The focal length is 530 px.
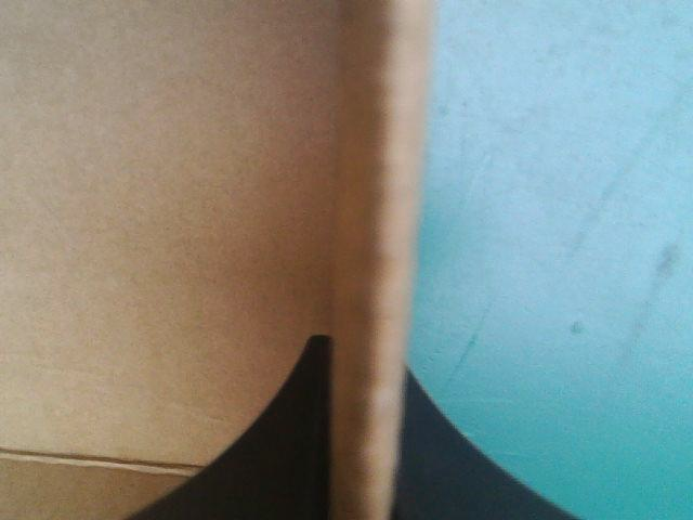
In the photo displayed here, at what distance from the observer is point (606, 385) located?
0.20 m

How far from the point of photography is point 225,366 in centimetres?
18.3

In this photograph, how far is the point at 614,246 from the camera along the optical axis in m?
0.18

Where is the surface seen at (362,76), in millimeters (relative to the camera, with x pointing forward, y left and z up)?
(162, -5, 48)

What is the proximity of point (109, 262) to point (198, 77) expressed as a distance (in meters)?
0.07

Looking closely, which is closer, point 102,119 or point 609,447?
point 102,119

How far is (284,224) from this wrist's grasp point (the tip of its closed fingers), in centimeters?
6.4

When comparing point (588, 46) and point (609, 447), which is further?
point (609, 447)

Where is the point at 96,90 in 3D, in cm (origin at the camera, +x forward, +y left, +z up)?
(16.8, 7.7, 4.5)

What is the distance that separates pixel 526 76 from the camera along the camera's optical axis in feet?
0.56

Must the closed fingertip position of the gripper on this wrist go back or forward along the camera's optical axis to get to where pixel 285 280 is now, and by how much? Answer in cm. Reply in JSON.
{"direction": "forward", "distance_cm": 5.4}

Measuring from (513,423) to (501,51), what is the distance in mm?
132

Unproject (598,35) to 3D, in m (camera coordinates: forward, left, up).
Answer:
(0.169, -0.079, 0.062)

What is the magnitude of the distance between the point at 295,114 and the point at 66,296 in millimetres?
97

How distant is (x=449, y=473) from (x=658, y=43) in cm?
15.9

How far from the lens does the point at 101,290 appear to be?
177 millimetres

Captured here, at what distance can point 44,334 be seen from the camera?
0.598ft

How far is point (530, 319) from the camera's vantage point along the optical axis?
0.19 meters

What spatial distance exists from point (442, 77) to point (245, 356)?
0.11 metres

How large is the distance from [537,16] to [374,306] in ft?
0.34

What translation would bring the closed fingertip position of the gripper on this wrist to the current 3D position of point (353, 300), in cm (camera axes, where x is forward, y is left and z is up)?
(5.7, -0.1, 1.0)

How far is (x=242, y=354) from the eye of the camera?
0.18m

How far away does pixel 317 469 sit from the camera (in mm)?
71

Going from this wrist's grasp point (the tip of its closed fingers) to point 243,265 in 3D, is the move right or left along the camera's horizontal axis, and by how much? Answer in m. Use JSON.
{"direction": "left", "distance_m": 0.035}
